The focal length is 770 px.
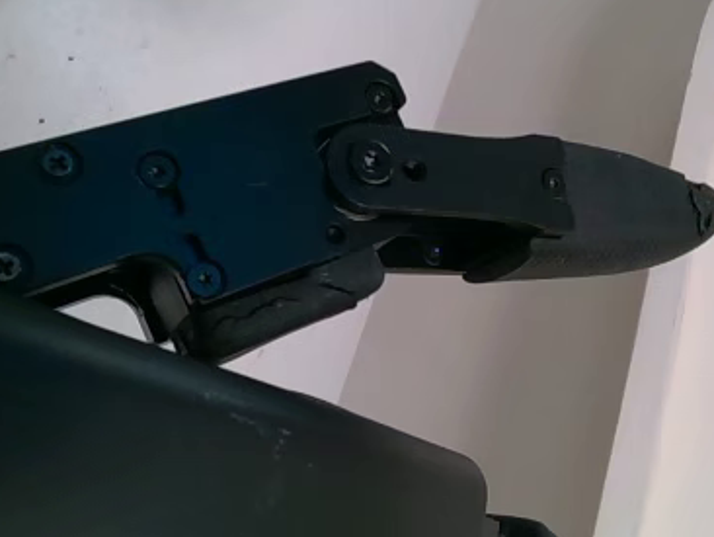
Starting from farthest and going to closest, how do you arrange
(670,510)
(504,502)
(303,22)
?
(504,502)
(670,510)
(303,22)

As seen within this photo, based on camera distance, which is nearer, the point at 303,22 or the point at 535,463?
the point at 303,22

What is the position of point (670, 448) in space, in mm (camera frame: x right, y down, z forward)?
(375, 216, 887)

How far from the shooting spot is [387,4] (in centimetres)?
62.9

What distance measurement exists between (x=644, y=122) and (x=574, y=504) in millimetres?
545

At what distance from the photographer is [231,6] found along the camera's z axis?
0.434 meters

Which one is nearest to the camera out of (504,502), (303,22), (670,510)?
(303,22)

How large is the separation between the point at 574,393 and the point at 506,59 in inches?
21.09

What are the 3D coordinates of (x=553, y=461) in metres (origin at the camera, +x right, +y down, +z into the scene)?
(0.253, 0.249, 0.969)

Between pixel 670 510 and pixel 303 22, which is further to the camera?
pixel 670 510

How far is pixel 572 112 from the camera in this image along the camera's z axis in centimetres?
112.4

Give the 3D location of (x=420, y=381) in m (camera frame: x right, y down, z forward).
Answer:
(0.090, 0.160, 1.082)

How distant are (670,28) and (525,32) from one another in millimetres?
220

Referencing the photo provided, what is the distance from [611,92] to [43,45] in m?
0.952

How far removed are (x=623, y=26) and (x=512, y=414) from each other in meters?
0.612

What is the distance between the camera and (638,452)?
764mm

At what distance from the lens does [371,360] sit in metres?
1.122

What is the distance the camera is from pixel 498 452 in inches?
39.48

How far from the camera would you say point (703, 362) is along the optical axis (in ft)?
2.980

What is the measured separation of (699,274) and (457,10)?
0.462 m

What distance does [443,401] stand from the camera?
1.057m

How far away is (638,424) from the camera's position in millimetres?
772

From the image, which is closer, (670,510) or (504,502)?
(670,510)
